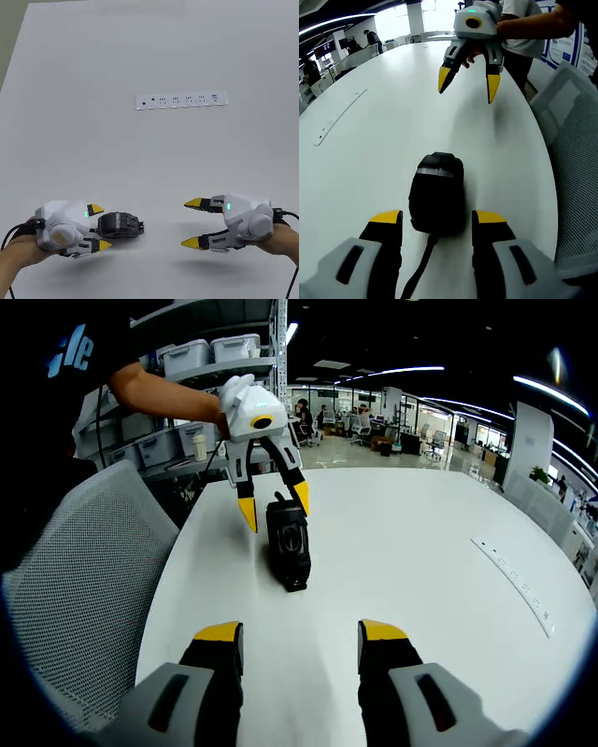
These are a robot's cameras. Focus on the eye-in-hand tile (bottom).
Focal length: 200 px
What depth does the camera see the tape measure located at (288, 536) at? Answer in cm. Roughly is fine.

About 22 cm.

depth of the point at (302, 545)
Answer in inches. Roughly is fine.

About 9 in.

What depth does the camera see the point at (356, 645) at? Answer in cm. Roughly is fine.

About 17 cm.

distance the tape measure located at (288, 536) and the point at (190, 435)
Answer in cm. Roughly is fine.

About 124 cm.

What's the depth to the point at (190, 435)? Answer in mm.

About 1026 mm.

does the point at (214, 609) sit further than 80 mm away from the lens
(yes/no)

Yes.

